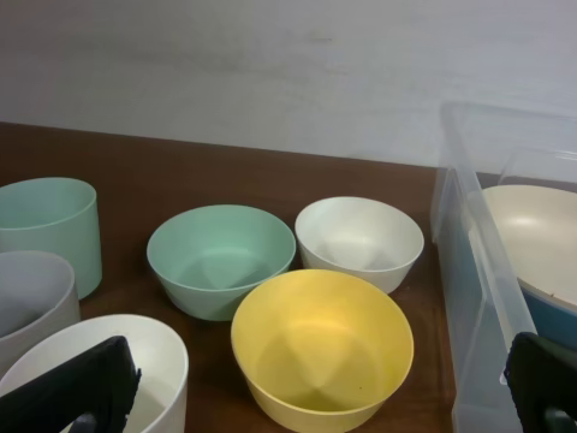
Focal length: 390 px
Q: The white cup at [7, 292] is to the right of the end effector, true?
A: no
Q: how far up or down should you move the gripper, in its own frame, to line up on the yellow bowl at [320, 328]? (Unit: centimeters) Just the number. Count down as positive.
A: 14.2
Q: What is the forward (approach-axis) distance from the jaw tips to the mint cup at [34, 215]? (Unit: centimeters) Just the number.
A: 20.9
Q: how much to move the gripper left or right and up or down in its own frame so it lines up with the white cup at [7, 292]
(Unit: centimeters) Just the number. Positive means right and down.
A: [-19.6, 7.5]
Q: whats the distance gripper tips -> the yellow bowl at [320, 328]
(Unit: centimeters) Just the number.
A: 21.9
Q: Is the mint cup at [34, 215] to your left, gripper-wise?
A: yes
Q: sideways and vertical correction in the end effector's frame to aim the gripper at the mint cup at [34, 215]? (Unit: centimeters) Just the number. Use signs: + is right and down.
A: [-23.6, 6.4]
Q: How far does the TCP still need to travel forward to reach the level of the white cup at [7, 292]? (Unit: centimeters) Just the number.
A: 12.2
